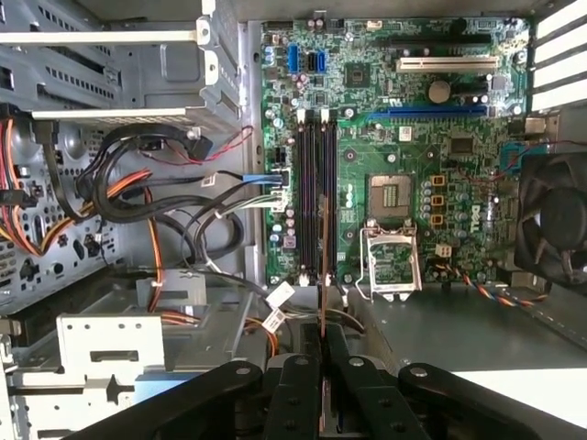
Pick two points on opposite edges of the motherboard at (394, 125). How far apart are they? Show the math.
Physical size: about 24.3 cm
Endpoints: (394, 292), (395, 20)
Size in pixels = sqrt((395 - 394)^2 + (292 - 20)^2) = 272 px
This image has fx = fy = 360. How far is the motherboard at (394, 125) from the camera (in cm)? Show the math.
Distance from the camera = focal length * physical size / size in pixels = 360 * 24.3 / 272 = 32.2 cm
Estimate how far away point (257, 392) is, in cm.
10.3
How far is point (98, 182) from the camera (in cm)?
23.3
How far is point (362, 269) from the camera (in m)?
0.338
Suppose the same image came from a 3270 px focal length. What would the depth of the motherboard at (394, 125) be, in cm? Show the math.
Distance from the camera = focal length * physical size / size in pixels = 3270 * 24.3 / 272 = 292.1 cm
